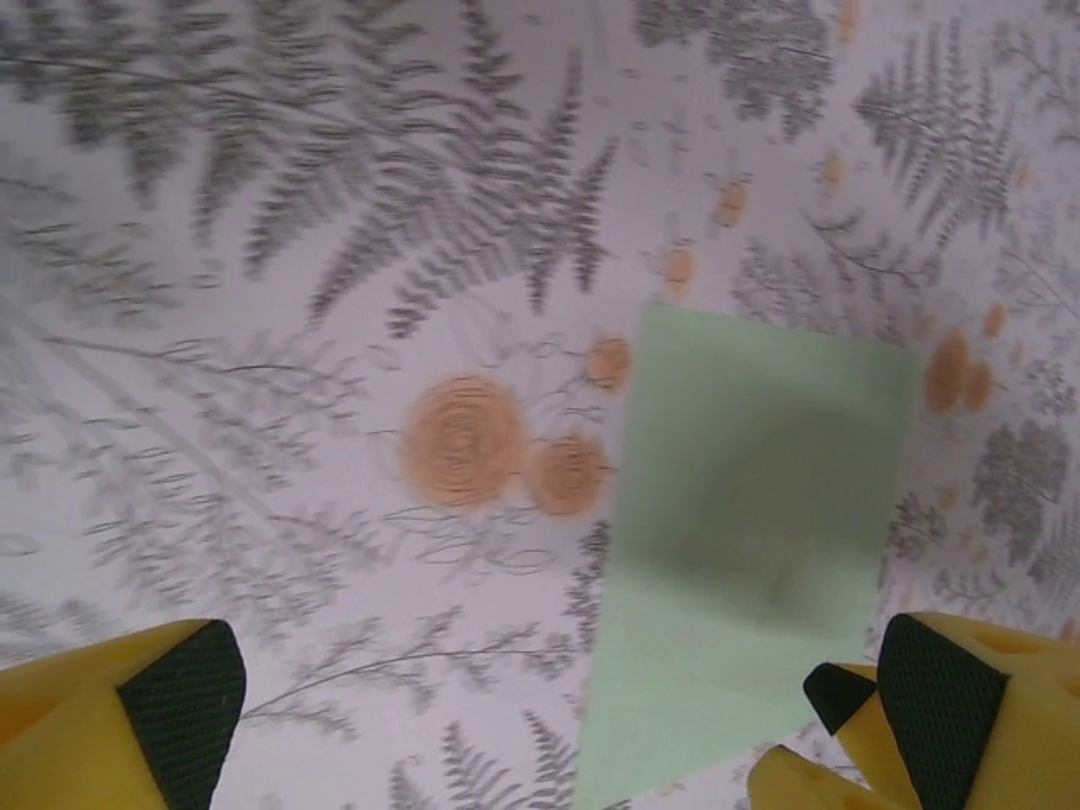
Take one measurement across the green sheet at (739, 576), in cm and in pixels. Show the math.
Real size ≈ 19.6 cm
Edges: (705, 767), (784, 328)
Size in pixels = √((784 − 705)² + (767 − 328)²) = 446 px
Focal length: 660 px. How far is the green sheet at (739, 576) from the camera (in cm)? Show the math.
Distance = focal length × real size ÷ size in pixels = 660 × 19.6 ÷ 446 = 29.0 cm
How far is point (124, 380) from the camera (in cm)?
14.4
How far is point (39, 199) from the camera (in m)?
0.131
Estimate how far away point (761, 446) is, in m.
0.274
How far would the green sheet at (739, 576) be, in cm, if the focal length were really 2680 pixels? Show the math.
Distance = focal length × real size ÷ size in pixels = 2680 × 19.6 ÷ 446 = 117.8 cm
